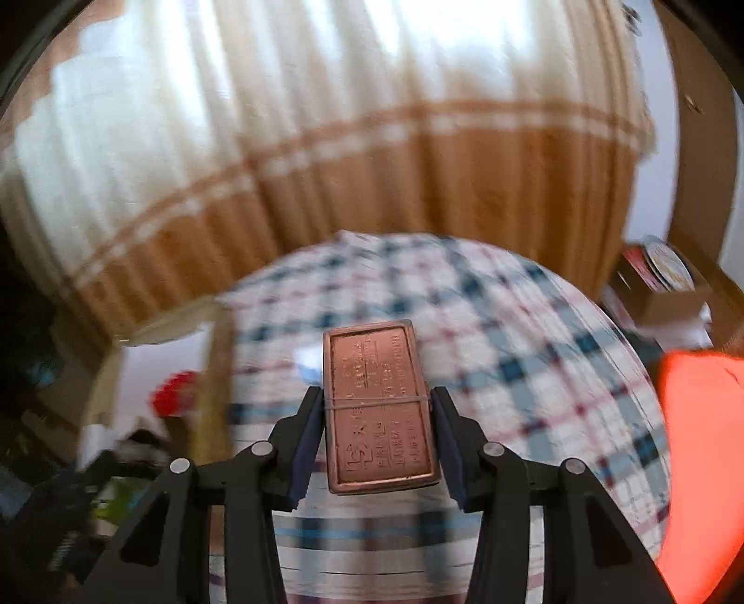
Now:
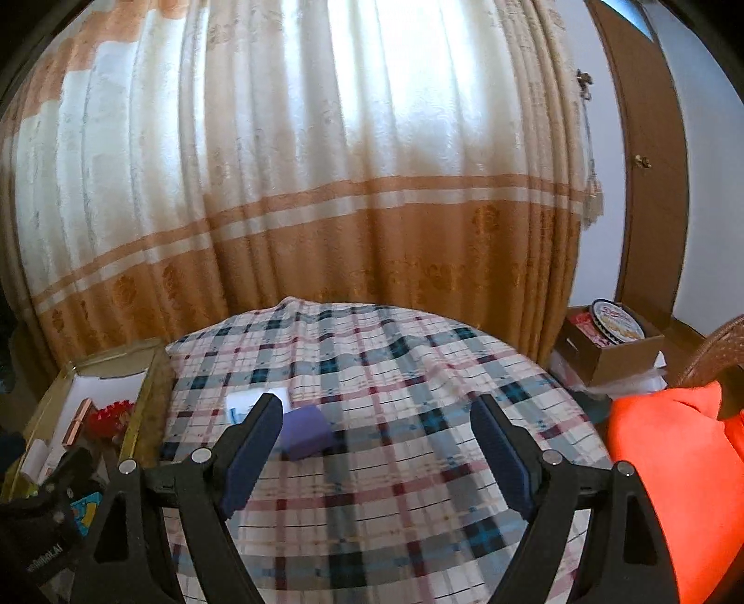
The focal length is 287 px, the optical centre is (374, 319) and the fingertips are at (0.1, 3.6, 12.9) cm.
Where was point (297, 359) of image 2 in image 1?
[363, 300]
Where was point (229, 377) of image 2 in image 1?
[293, 325]
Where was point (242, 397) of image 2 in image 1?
[309, 348]
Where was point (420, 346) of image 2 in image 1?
[492, 286]
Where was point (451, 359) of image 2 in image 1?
[525, 302]
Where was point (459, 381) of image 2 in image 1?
[534, 326]
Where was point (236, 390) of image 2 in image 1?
[302, 340]
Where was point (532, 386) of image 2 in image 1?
[602, 338]
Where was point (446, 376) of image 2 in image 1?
[520, 320]
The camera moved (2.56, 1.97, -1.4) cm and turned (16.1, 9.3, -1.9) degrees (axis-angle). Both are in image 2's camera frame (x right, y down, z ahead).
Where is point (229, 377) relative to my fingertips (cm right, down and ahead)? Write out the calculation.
Same point in image 1: (293, 325)
Lens distortion: too large to triangulate
Depth ≈ 29.6 cm
Right of the camera ≈ -16.9 cm
Down from the camera ≈ 6.7 cm
Offset = (right, down, depth) - fingertips = (-16.9, 6.7, 29.6) - (0.1, 3.6, 12.9) = (-17.0, 3.1, 16.7) cm
Between the fingers? no
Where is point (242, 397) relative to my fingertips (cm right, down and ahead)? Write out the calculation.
Same point in image 1: (309, 348)
Lens distortion: too large to triangulate
Depth ≈ 21.7 cm
Right of the camera ≈ -11.1 cm
Down from the camera ≈ 6.5 cm
Offset = (right, down, depth) - fingertips = (-11.1, 6.5, 21.7) - (0.1, 3.6, 12.9) = (-11.2, 2.9, 8.8) cm
Between the fingers? no
